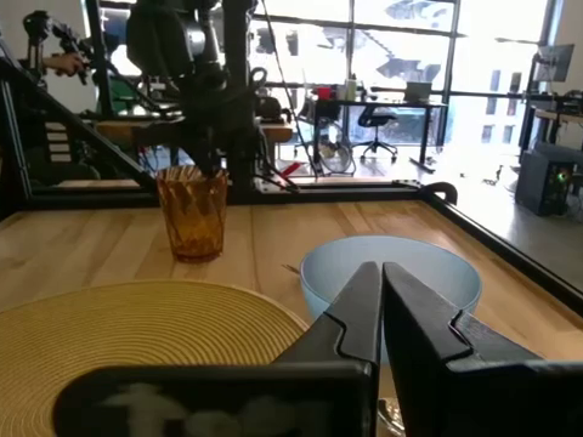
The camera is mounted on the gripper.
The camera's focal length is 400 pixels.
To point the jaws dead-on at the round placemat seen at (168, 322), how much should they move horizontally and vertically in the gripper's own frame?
left: 18.9 cm, down: 17.8 cm

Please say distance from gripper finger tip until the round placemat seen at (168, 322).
34.7 cm

